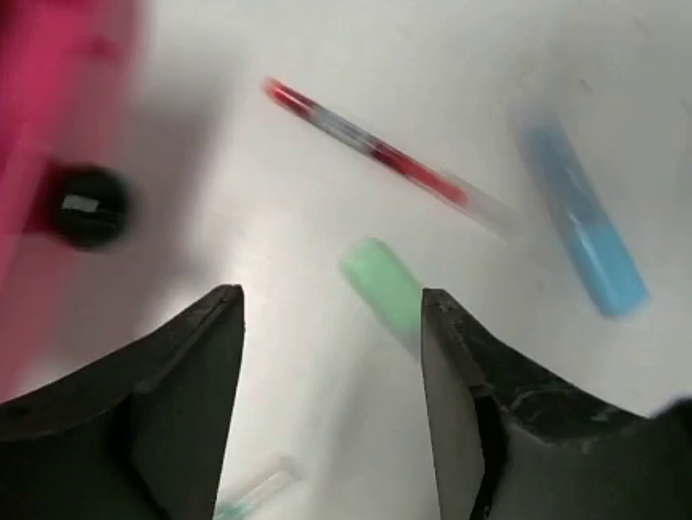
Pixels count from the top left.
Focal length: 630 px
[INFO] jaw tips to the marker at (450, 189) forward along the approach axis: 0.139 meters.
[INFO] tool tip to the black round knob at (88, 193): 0.104 meters.
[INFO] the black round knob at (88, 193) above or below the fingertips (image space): Above.
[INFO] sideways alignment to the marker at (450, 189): Right: 0.055 meters.
